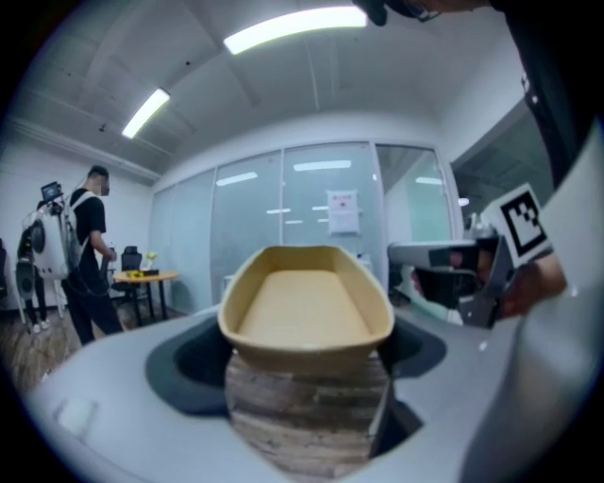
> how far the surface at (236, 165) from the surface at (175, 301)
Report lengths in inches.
97.7 inches
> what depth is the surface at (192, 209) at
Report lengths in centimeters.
184.5 centimeters
